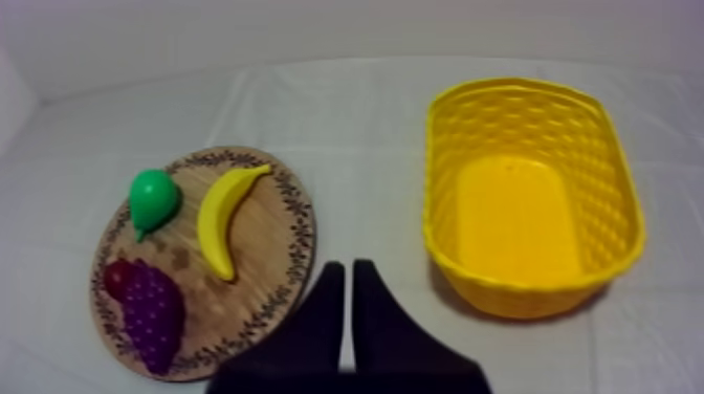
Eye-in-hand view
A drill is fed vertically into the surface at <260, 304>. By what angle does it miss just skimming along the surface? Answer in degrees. 82°
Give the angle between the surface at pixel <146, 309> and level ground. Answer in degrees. 11°
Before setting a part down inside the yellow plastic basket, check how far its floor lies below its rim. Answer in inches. 4.0 inches
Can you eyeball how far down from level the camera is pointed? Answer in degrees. 52°
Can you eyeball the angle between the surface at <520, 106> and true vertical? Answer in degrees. 3°
